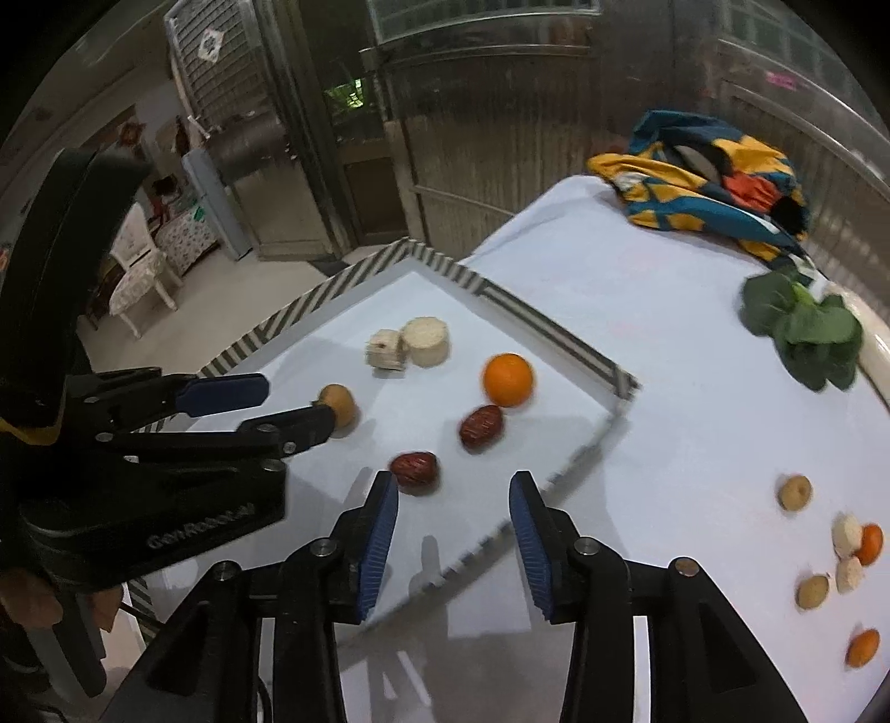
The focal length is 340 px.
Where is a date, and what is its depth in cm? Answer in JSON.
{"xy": [483, 425], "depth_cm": 18.5}
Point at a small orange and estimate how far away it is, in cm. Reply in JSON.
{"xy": [508, 377], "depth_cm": 19.1}
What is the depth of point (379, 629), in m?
0.143
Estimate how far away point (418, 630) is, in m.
0.141
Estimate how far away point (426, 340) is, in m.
0.221
